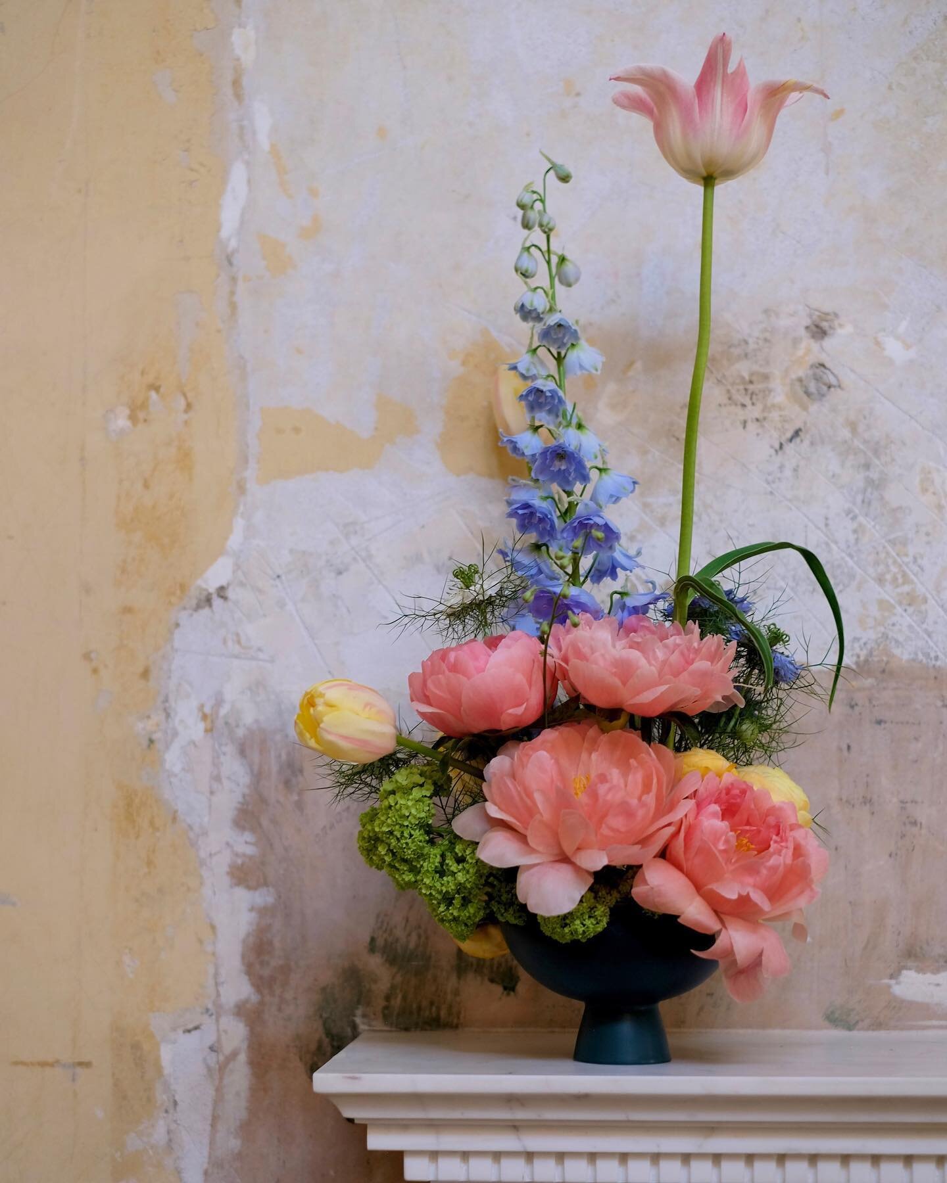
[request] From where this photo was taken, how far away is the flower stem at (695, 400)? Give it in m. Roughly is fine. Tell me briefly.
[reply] Estimated at 1.22 meters.
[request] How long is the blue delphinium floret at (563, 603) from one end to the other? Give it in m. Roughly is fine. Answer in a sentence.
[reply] I make the blue delphinium floret at (563, 603) about 0.05 meters.
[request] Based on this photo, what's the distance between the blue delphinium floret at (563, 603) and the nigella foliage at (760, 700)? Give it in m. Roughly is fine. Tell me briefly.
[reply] Around 0.15 meters.
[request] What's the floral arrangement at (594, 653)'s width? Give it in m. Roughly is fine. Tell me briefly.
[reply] About 0.34 meters.
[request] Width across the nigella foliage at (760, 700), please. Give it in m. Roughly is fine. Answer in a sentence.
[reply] I'd say 0.10 meters.
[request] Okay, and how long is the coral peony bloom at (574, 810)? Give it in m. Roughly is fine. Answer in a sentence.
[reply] I'd say 0.14 meters.
